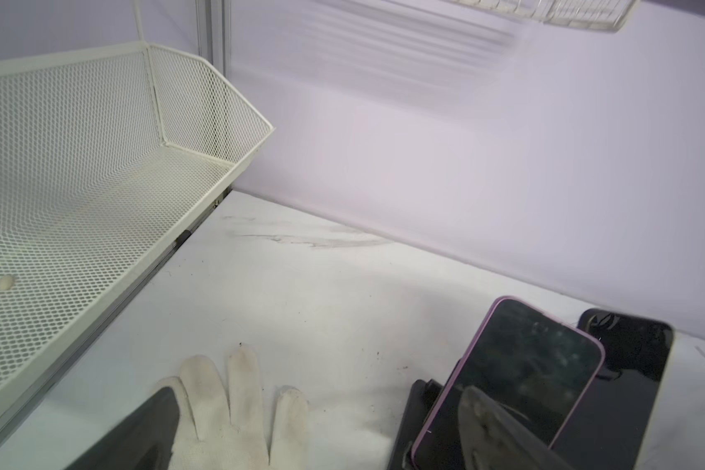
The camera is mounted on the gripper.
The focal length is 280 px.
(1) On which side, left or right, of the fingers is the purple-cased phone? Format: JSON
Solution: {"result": "right"}
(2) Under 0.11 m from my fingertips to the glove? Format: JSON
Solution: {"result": false}
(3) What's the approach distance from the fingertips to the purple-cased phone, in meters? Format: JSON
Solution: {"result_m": 0.07}
